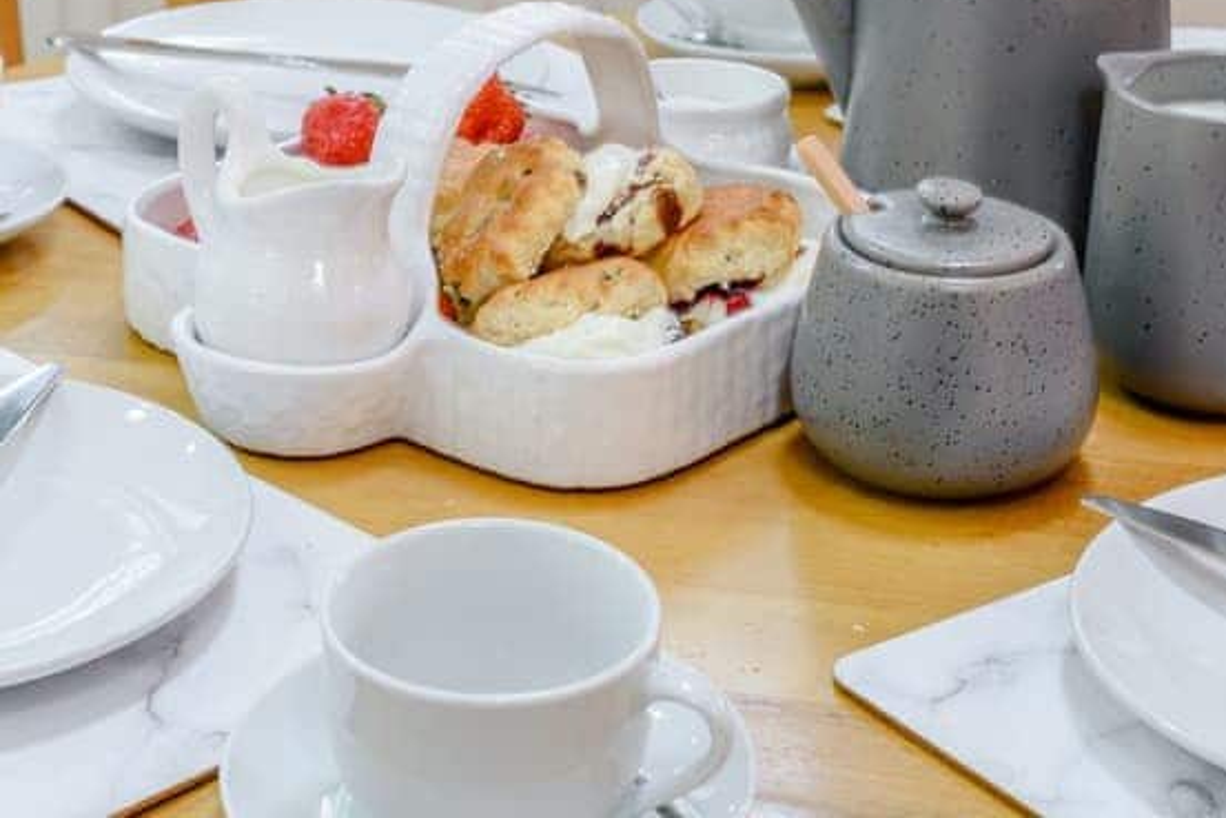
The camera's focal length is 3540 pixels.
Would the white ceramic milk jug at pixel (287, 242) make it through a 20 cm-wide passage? Yes.
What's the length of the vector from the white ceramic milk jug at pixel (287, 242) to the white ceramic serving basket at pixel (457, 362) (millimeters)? 75 mm.
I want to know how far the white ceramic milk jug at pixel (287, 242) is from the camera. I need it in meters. 1.272 m.
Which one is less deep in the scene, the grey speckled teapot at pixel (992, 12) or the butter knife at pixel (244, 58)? The grey speckled teapot.
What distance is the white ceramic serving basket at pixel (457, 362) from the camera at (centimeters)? 127.4 cm.
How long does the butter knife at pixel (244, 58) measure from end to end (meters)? 0.235 m.
